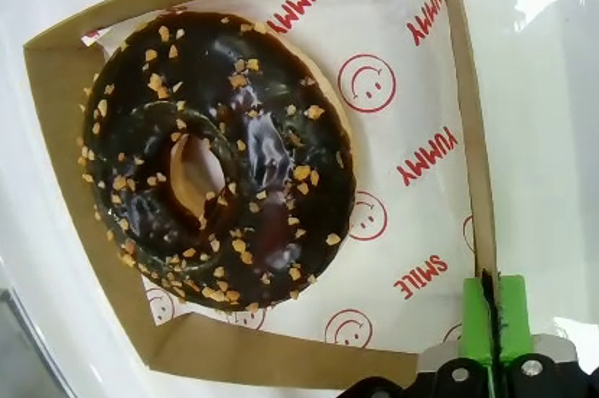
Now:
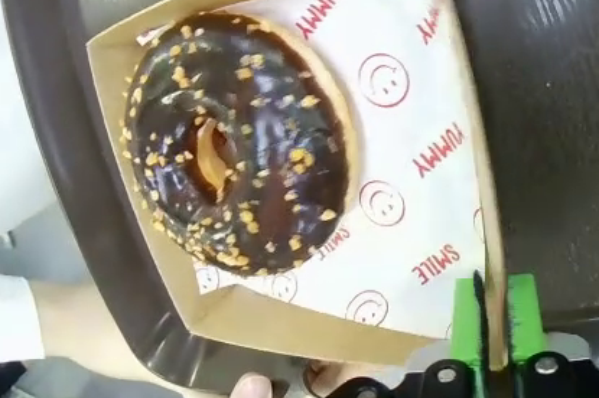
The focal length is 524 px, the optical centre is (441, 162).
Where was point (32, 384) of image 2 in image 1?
out of view
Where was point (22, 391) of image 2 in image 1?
out of view
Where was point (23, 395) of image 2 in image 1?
out of view
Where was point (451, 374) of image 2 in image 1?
on the gripper
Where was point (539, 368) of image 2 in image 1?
on the gripper
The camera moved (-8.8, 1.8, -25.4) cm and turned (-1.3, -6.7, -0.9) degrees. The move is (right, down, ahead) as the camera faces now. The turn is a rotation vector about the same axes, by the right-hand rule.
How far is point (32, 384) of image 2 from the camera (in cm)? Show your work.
In image 1: out of view, so can't triangulate
Depth by eye ≈ 179.2 cm
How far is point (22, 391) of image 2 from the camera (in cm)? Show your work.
In image 1: out of view, so can't triangulate
Depth by eye ≈ 182.4 cm
